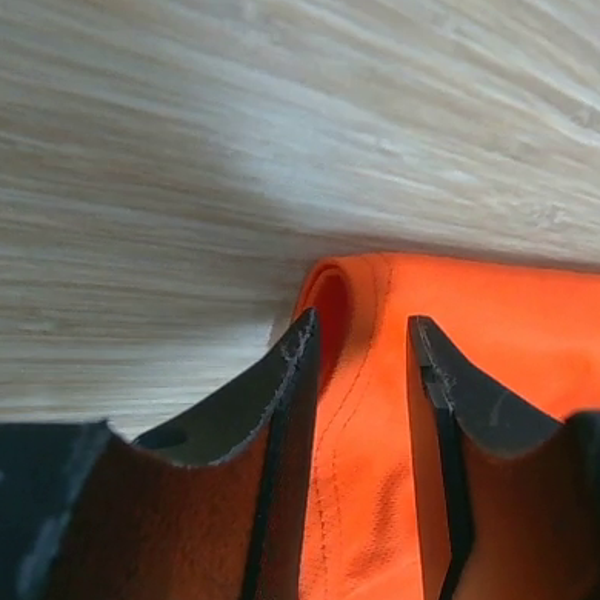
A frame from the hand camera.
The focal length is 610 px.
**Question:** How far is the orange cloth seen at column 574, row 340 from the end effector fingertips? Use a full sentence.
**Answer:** From the end effector fingertips to the orange cloth it is 118 millimetres.

